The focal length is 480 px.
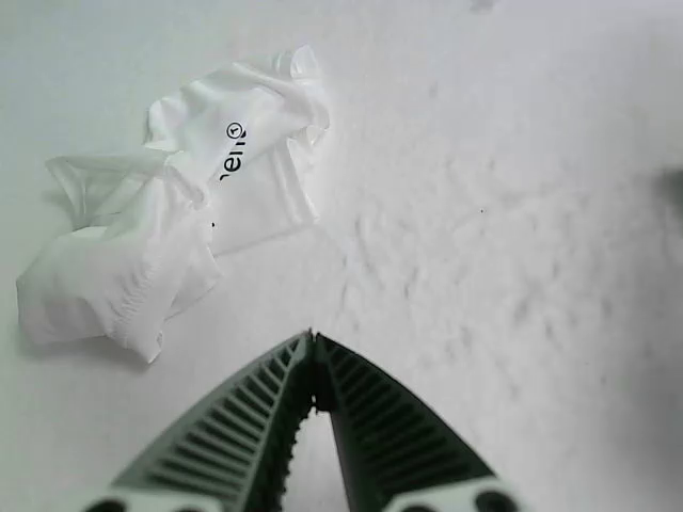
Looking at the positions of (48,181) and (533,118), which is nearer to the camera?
(533,118)

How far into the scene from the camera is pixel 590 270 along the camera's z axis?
0.967ft

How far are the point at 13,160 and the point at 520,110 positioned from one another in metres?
0.39

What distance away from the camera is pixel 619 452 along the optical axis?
265mm

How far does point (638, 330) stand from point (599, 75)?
6.84 inches

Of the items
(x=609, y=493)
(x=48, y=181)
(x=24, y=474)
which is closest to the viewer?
(x=609, y=493)

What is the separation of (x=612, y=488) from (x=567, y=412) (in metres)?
0.04

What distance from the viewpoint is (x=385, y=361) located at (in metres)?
0.30

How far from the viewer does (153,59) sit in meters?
0.40

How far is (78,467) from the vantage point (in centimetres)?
31.1

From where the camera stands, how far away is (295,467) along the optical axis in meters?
0.29

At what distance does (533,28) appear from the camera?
35.0cm

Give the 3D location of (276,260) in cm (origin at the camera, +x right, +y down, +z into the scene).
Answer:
(-4.5, 0.4, 32.9)

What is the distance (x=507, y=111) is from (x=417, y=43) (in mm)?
88

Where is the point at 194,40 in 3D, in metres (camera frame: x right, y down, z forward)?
(-0.121, -0.177, 0.398)

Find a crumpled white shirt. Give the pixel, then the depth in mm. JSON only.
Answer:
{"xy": [180, 224], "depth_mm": 317}

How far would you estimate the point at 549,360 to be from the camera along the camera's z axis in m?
0.28

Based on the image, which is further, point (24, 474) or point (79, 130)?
point (79, 130)
